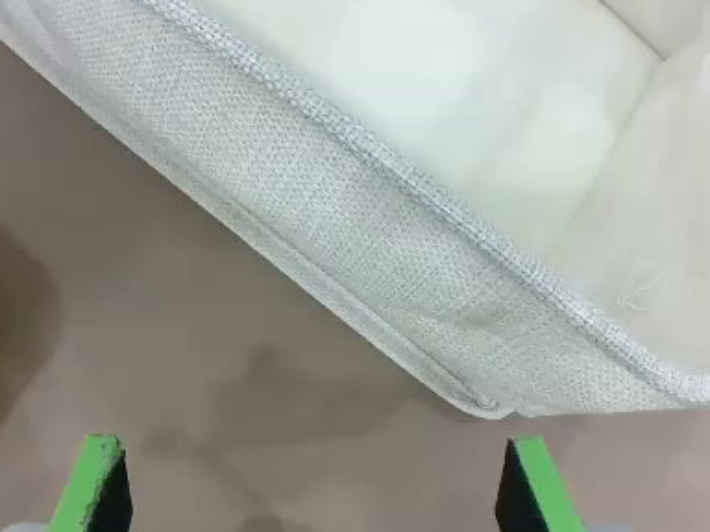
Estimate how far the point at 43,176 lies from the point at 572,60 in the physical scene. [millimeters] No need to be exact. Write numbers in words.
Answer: two hundred thirty-one millimetres
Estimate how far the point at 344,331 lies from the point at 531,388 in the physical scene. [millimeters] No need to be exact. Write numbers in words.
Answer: eighty-five millimetres
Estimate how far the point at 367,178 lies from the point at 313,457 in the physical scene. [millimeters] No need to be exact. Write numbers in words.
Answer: one hundred thirty-eight millimetres
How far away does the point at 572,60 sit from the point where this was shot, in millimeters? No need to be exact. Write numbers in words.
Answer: two hundred eighty-six millimetres
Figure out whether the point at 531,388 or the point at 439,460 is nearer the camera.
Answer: the point at 531,388
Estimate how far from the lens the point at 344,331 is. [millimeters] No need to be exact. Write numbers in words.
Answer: two hundred fifty millimetres
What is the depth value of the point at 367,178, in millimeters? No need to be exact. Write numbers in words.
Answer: one hundred forty millimetres
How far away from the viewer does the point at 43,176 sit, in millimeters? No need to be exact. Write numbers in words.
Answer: two hundred thirty-two millimetres
